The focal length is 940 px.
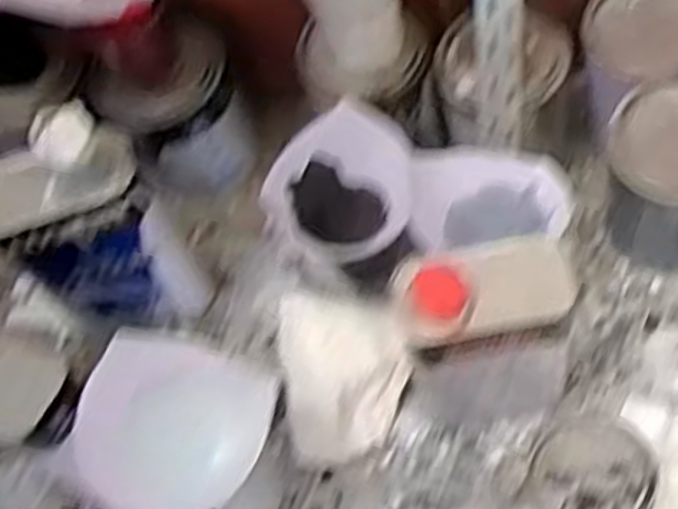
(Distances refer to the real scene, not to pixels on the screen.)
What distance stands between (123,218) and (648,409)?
41.3cm

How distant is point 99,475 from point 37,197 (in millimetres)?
192

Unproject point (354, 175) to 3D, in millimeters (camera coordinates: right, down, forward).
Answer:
(14, -63, 768)

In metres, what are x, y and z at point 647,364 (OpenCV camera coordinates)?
(0.246, 0.089, 0.725)

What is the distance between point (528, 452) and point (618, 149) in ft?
0.795

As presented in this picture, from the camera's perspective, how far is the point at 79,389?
614mm

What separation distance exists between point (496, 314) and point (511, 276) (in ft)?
0.086

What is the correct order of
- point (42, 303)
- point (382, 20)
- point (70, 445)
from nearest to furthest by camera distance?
1. point (70, 445)
2. point (382, 20)
3. point (42, 303)

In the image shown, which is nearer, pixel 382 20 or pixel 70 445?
pixel 70 445

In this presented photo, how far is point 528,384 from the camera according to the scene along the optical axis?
2.367 feet

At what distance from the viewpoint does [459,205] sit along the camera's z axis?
732 mm

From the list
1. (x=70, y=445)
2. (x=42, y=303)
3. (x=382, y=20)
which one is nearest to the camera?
(x=70, y=445)

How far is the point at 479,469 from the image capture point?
27.92 inches

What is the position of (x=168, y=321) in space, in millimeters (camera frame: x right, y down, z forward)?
(-137, 56, 810)

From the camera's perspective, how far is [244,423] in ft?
2.169

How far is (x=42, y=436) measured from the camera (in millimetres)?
619

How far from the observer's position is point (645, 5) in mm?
732

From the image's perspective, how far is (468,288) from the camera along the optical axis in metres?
0.587

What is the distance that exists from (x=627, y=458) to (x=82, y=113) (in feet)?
1.472

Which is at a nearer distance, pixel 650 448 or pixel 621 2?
pixel 650 448

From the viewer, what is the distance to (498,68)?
0.699m

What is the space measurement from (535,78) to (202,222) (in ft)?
1.062

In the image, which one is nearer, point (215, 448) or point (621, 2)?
point (215, 448)
